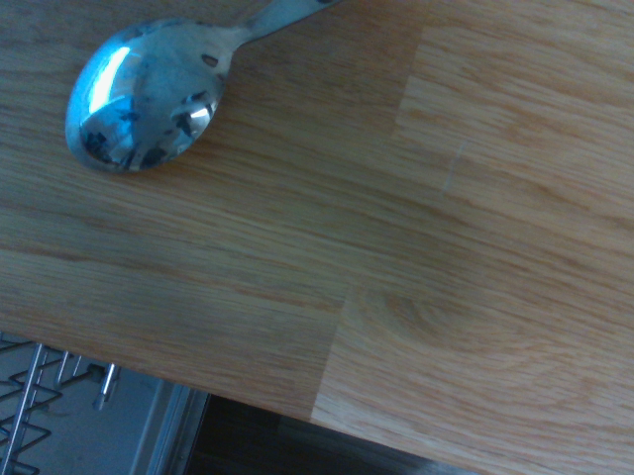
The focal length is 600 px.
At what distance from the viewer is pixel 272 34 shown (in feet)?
0.676

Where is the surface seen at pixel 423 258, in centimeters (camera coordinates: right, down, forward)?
(3.6, 0.9, 20.5)

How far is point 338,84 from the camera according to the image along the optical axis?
20.6cm

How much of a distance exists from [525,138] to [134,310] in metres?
0.145

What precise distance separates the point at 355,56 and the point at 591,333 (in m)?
0.124

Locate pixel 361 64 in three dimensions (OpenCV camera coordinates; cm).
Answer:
(1.5, -5.7, 20.7)

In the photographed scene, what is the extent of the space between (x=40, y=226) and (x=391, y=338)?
4.95 inches

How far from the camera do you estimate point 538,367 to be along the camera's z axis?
20.4cm

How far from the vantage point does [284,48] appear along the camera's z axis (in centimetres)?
20.7

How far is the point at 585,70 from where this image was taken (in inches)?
8.09

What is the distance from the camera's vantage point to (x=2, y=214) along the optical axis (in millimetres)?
206

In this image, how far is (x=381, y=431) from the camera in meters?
0.204

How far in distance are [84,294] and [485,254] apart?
13.7 cm

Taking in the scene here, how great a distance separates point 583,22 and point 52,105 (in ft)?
0.602

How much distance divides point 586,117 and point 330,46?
3.55 inches

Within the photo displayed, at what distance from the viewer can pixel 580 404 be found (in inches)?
8.03

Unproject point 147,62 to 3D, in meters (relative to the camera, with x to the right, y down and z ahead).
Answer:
(-0.051, -0.051, 0.181)

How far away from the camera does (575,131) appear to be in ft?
0.672
